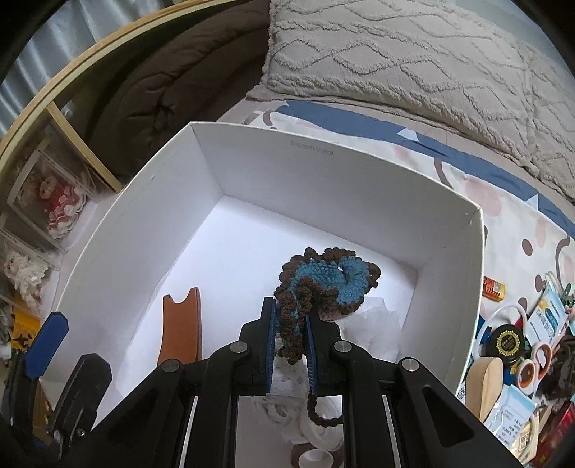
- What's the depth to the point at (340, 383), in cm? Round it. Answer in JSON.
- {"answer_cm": 6}
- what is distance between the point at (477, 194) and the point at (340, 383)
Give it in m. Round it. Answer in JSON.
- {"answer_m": 0.31}
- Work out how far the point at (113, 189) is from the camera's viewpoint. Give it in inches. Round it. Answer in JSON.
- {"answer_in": 13}
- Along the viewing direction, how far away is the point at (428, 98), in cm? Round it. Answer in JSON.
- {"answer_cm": 29}
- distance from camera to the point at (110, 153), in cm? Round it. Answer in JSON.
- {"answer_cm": 27}
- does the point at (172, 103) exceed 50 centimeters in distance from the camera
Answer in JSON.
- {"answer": false}
